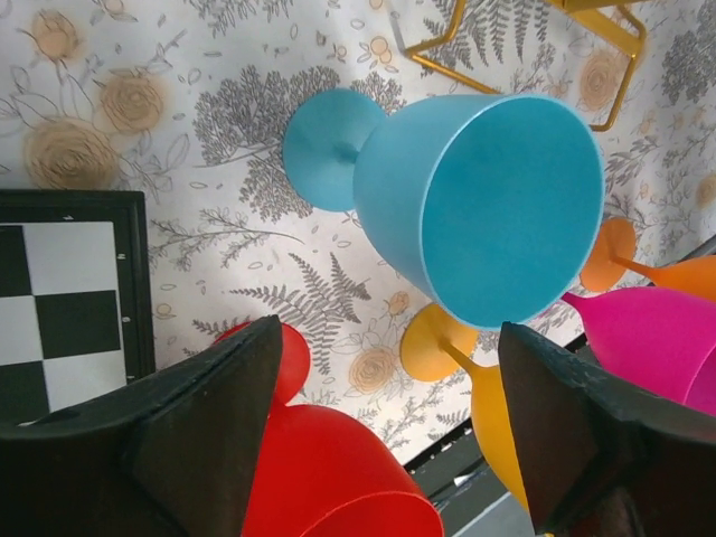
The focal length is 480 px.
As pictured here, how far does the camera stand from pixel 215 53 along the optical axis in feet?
0.849

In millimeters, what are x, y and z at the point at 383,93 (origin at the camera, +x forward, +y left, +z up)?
(302, -16, 110)

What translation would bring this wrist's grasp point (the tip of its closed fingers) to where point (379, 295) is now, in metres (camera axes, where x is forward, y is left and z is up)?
(0.205, -0.007, 0.000)

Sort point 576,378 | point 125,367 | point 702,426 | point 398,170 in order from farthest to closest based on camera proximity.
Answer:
point 125,367 → point 398,170 → point 576,378 → point 702,426

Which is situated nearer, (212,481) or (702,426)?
(702,426)

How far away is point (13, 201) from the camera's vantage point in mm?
229

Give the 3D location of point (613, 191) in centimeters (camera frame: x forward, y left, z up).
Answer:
(42.1, -23.4, 7.0)

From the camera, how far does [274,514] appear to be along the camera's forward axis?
18.2cm

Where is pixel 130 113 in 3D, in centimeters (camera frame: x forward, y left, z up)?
(25.3, 11.5, 7.9)

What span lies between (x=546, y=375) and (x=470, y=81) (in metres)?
0.269

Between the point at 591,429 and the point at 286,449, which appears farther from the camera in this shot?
the point at 286,449

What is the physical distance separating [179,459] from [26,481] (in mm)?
35

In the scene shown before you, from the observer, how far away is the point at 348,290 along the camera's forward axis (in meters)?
0.342

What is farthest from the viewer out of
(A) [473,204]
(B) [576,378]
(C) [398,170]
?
(A) [473,204]

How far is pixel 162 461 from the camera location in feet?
0.257

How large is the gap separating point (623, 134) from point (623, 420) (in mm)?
408

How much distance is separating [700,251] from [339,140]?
1.506 feet

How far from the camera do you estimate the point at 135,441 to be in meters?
0.071

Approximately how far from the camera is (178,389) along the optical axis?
0.093 m

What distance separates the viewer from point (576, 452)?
0.083 meters

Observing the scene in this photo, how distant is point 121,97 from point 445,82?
19.3 cm

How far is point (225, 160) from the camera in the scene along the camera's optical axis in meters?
0.279

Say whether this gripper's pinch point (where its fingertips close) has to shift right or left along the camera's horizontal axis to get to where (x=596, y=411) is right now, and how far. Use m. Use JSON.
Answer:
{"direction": "right", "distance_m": 0.030}

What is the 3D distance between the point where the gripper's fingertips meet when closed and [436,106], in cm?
8.2

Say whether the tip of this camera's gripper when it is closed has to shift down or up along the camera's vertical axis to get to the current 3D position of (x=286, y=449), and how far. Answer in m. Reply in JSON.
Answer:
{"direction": "down", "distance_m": 0.057}

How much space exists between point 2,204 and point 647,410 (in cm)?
26.2
